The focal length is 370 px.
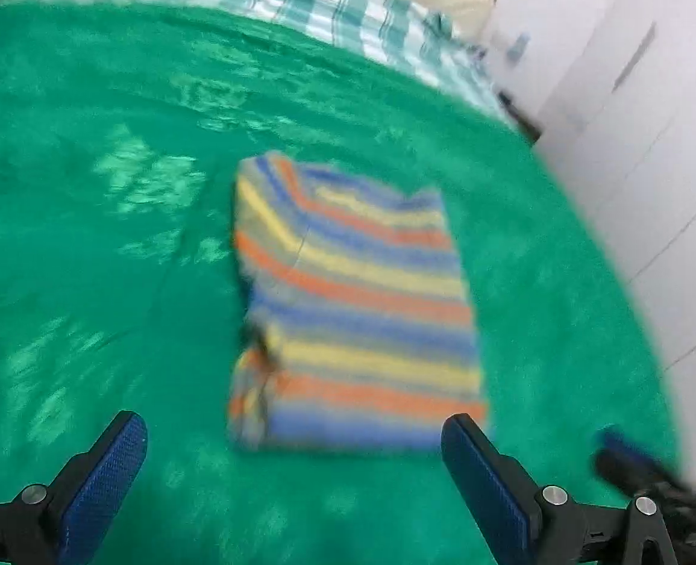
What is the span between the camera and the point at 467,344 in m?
0.28

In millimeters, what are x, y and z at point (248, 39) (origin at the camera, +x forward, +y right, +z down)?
(575, -167, -466)

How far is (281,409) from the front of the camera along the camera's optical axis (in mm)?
182

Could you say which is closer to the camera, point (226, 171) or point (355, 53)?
point (226, 171)

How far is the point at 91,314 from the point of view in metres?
0.17

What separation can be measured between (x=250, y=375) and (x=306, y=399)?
0.110ft

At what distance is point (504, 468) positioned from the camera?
0.08 meters

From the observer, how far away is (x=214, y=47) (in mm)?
490

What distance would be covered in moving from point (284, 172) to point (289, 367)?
17.9 centimetres

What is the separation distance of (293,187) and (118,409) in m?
0.22

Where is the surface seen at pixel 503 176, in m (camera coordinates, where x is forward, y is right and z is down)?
(0.604, 0.281, -0.189)

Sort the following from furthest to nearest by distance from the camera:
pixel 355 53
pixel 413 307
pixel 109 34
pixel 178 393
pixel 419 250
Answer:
pixel 355 53, pixel 109 34, pixel 419 250, pixel 413 307, pixel 178 393

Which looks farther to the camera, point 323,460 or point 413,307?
point 413,307

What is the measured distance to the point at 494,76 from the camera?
1.62 metres

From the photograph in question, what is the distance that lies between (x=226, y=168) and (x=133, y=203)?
93 millimetres

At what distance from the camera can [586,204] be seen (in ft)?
4.71

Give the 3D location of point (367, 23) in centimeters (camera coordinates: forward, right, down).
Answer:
(105.3, 10.2, -89.0)

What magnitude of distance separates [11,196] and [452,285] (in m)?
0.38

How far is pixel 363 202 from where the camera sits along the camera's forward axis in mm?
347

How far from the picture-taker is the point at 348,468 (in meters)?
0.19

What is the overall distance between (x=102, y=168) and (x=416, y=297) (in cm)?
27.4

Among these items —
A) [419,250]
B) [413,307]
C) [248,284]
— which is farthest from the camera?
[419,250]

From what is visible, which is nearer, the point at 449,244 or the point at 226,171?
the point at 226,171
